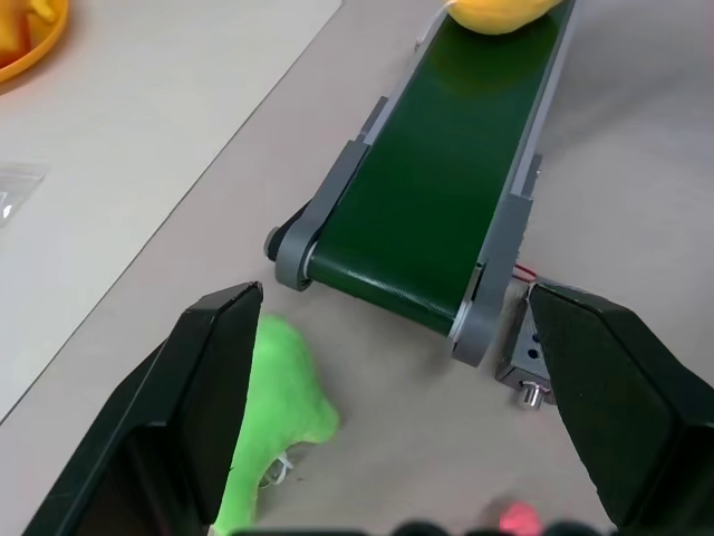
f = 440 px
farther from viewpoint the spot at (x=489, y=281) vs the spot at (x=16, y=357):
spot at (x=16, y=357)
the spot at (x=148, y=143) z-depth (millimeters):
349
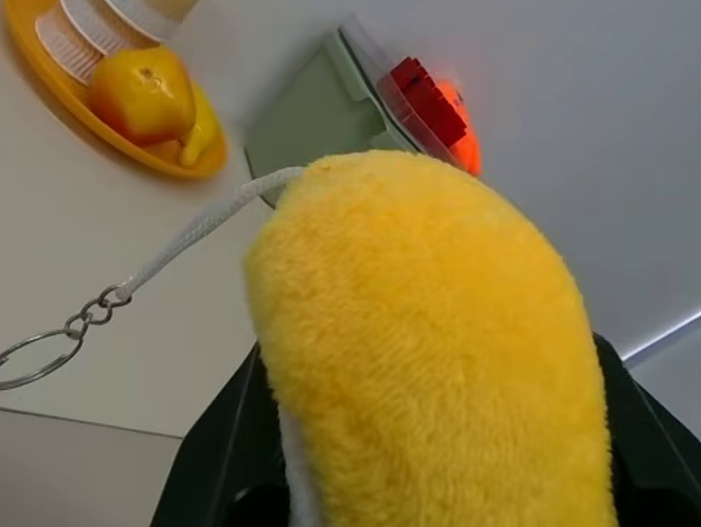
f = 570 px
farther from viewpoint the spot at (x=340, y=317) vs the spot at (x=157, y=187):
spot at (x=157, y=187)
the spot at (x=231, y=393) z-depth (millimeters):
77
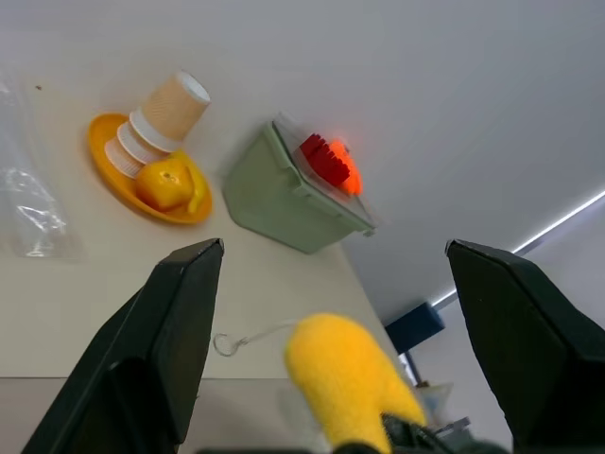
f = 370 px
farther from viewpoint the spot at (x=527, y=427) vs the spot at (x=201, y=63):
spot at (x=201, y=63)
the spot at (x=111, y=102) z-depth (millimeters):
516
